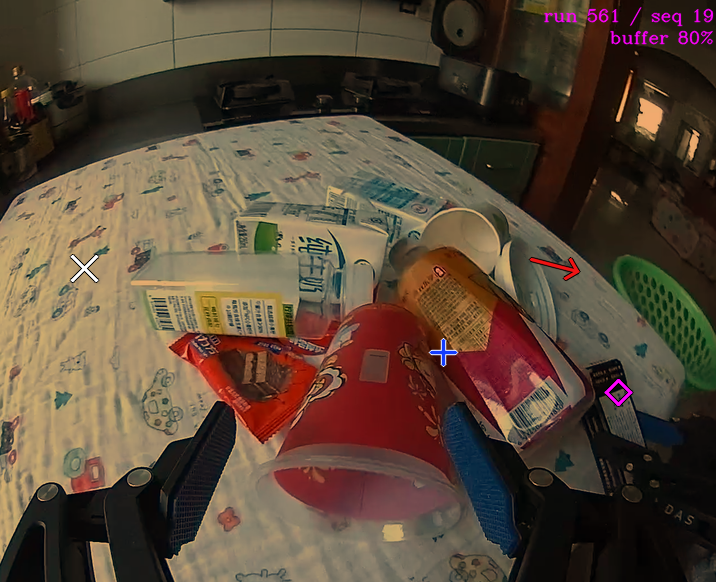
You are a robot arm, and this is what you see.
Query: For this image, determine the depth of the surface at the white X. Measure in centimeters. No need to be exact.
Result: 28
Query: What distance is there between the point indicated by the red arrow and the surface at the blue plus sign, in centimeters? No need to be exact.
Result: 28
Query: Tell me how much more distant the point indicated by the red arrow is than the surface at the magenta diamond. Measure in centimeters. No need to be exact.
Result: 16
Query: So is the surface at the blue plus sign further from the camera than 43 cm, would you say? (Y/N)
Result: N
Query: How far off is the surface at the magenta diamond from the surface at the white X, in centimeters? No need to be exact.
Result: 50
